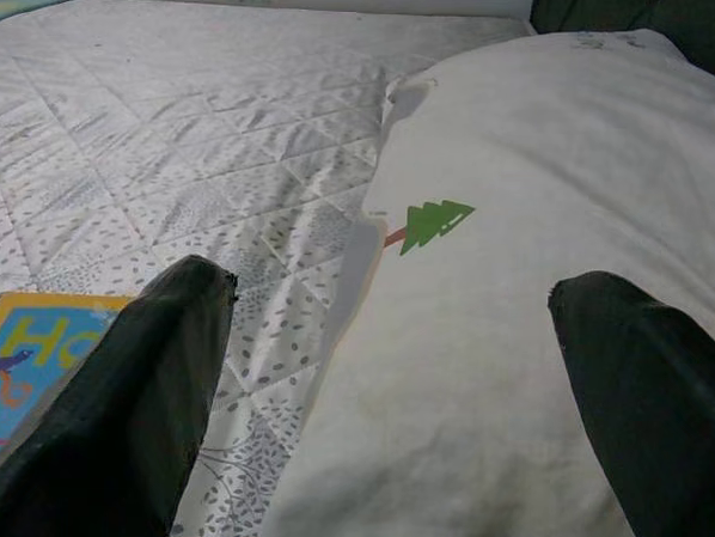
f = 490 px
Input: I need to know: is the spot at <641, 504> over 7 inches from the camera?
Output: no
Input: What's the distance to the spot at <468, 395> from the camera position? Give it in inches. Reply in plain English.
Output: Seen from the camera, the spot at <468, 395> lies at a depth of 8.4 inches.
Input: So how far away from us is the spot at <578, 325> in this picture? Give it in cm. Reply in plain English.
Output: In this image, the depth of the spot at <578, 325> is roughly 9.2 centimetres.
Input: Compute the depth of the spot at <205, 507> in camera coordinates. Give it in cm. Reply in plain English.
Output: The spot at <205, 507> appears at a camera distance of 28.7 centimetres.
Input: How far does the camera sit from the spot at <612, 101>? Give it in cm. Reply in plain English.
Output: From the lens, the spot at <612, 101> is about 31.5 centimetres away.
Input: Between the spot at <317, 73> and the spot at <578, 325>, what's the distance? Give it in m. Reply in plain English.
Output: The distance separating the spot at <317, 73> and the spot at <578, 325> is roughly 0.885 metres.
